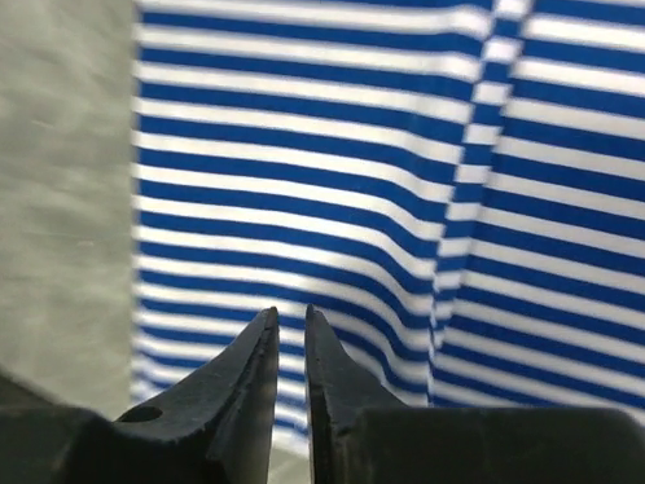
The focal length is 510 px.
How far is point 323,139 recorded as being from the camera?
15.0 centimetres

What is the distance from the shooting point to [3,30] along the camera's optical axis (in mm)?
169

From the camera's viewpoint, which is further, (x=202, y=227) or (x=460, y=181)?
(x=202, y=227)

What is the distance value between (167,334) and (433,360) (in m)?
0.096

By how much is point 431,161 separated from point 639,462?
11.8cm

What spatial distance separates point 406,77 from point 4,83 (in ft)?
0.455

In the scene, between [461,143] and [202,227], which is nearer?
[461,143]

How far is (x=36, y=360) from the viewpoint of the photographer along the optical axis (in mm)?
212

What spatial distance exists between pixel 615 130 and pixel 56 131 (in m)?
0.172

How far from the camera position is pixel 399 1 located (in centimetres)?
13.4

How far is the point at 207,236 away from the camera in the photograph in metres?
0.170

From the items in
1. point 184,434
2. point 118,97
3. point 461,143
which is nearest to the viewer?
point 184,434

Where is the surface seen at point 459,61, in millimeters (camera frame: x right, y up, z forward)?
(35, 47, 134)

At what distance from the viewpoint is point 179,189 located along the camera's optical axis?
0.168 metres

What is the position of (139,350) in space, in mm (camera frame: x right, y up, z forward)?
(-71, -42, 193)

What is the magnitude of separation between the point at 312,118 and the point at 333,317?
6.3cm

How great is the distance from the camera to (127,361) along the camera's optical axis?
0.647 ft

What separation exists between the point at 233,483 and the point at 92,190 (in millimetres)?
124

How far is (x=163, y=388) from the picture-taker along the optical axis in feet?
0.624

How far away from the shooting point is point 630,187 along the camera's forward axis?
132mm

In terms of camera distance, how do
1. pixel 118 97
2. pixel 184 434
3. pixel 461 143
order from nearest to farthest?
pixel 184 434, pixel 461 143, pixel 118 97

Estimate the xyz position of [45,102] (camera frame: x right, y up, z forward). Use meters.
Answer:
(-0.095, 0.048, 0.173)

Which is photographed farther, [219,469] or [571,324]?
[571,324]
